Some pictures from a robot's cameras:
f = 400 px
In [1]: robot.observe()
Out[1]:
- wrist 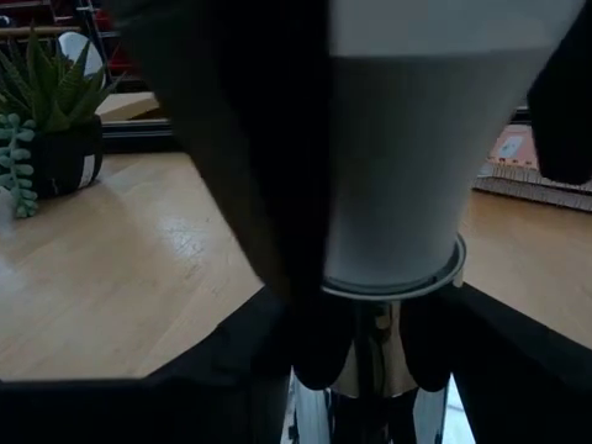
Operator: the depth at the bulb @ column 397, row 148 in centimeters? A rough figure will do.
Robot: 5
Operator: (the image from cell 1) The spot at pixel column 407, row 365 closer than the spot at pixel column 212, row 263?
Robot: yes
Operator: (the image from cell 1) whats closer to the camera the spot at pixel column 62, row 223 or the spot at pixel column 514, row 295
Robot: spot at pixel column 514, row 295
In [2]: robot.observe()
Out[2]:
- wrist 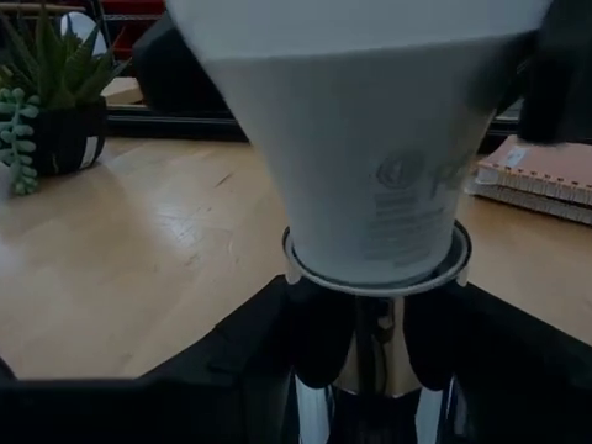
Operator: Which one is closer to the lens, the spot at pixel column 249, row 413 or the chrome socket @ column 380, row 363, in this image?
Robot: spot at pixel column 249, row 413
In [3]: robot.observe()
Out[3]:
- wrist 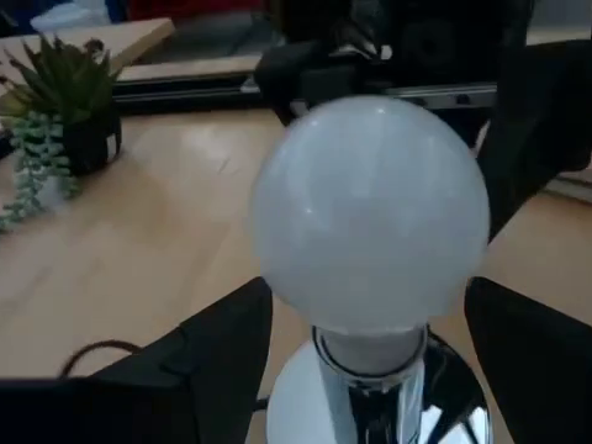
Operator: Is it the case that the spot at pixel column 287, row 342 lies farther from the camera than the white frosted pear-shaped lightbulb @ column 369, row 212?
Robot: yes
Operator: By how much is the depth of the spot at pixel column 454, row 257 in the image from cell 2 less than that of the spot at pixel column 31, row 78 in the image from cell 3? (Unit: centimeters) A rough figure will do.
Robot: 28
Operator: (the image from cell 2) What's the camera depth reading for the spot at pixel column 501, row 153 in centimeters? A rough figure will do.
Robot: 29
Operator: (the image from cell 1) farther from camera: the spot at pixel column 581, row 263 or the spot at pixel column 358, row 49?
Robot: spot at pixel column 581, row 263
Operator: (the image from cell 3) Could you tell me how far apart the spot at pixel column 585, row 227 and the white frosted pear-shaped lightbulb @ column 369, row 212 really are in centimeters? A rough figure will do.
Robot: 25
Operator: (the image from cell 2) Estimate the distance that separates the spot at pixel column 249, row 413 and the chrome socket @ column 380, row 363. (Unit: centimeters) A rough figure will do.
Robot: 4
